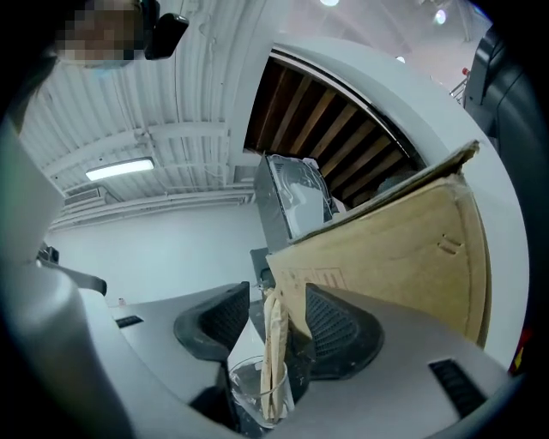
Which is closer to where the photo was taken from, the spot at (292, 268) or the spot at (177, 163)?
The spot at (292, 268)
what depth is the spot at (273, 129) at
~5 feet
Please determine how far apart the spot at (273, 129) and the spot at (226, 144) are.
~2 feet
Order the spot at (226, 144) and the spot at (166, 171) by distance to the camera: which is closest?
The spot at (226, 144)
